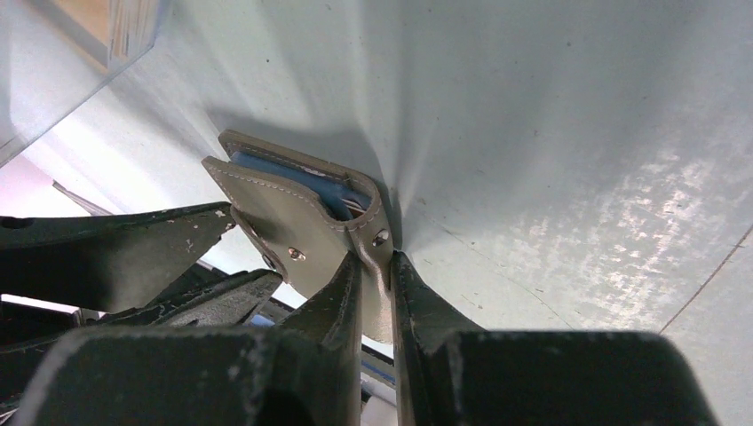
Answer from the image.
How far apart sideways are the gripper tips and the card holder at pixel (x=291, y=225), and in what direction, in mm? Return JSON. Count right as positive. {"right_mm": -33}
